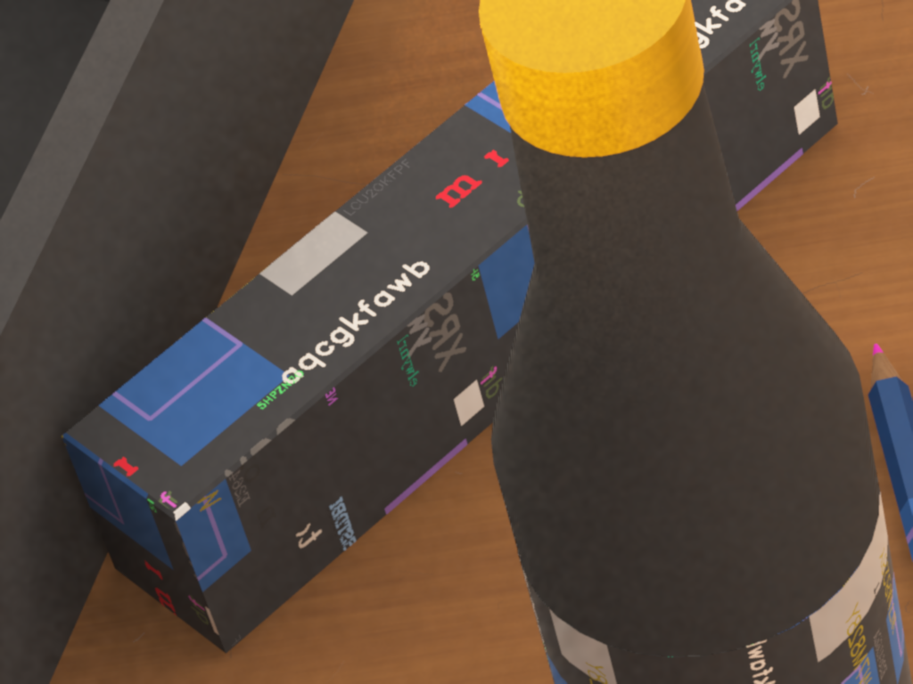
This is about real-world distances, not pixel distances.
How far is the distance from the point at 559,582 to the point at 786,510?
0.041 metres

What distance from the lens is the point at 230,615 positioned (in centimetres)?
78.2

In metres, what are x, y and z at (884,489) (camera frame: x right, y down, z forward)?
(0.086, 0.030, 0.785)

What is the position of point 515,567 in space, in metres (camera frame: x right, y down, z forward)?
(0.012, 0.046, 0.789)

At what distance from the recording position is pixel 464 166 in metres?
0.804

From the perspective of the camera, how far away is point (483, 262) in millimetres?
787

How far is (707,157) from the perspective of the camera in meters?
0.572

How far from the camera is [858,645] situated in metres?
0.637

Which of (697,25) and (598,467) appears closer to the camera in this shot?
(598,467)

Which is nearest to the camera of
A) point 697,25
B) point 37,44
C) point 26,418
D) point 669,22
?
point 669,22

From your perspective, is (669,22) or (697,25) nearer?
(669,22)

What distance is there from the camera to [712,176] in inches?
22.63

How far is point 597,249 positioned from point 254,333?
0.720ft

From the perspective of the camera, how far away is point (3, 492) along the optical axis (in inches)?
30.00

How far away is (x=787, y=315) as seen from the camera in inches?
23.65

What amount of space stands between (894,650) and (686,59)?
140 millimetres

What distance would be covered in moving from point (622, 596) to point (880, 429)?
0.613ft
